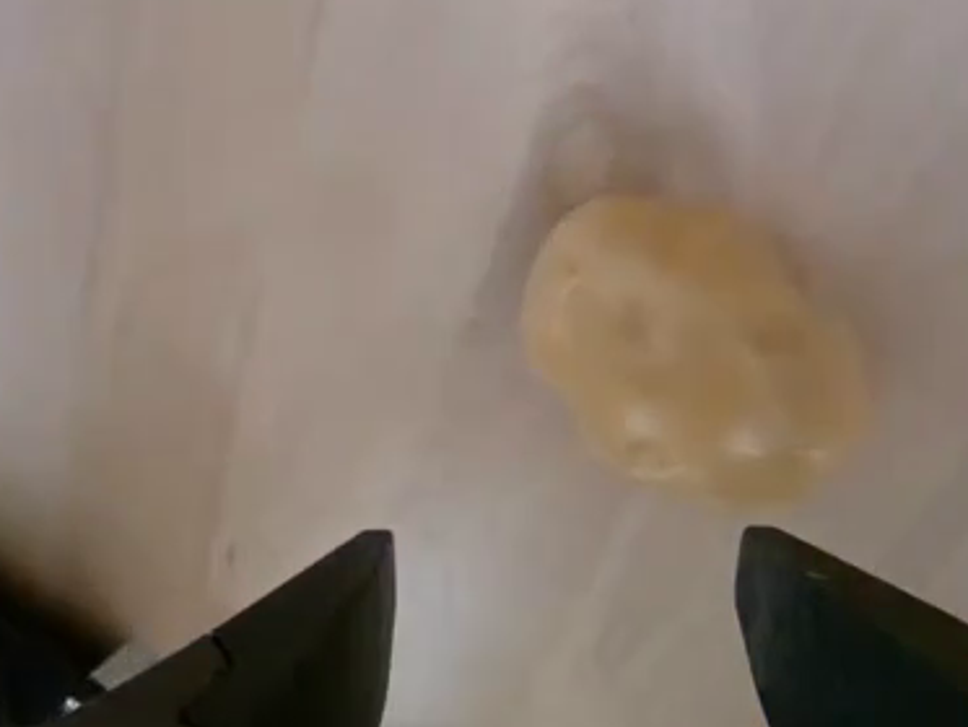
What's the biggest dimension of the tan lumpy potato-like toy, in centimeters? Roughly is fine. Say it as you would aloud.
six centimetres
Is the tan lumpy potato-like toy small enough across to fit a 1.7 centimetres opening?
no
